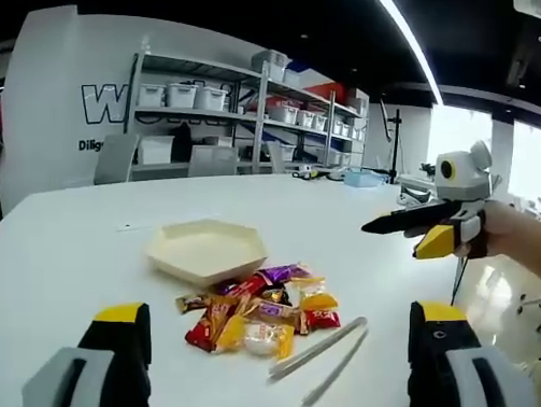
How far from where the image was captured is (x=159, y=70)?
80.16 inches

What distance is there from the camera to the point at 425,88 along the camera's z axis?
349.2 cm

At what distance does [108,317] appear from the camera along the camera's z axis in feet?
0.24

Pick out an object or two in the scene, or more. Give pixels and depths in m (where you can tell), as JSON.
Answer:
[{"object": "white table", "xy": [57, 260]}, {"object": "empty beige hexagonal tray", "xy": [205, 251], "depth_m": 0.397}]

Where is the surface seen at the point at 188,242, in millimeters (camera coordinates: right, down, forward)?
(-160, 76, 420)

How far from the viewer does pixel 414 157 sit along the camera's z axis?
429.9 cm

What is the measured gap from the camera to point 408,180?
9.253 ft

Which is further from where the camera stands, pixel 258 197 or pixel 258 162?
pixel 258 162

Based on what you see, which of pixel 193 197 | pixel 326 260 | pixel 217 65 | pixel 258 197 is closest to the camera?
pixel 326 260

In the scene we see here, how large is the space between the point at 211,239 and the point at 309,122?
3.14 m

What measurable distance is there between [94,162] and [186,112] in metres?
1.22

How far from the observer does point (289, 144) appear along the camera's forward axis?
3.48 meters

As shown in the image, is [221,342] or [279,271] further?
[279,271]

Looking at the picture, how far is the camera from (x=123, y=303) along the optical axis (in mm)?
229

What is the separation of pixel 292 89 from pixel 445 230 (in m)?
3.19

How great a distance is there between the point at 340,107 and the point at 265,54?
175.2cm

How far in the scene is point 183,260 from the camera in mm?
355

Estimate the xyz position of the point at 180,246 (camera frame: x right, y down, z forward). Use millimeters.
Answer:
(-171, 80, 400)
